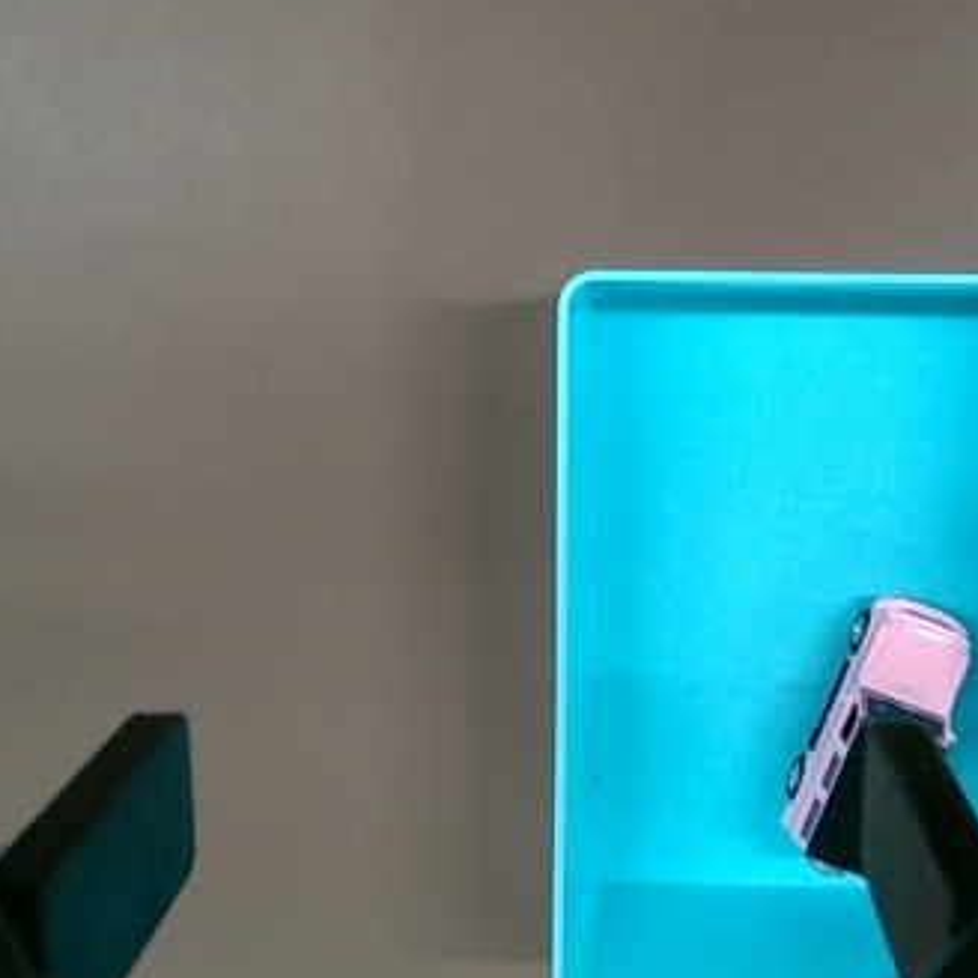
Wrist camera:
How far does the TCP still need to travel forward to reach the level of the turquoise bin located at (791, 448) (m)? 0.398
In the photo, does the turquoise bin appear to the left of the hand? Return a boolean. False
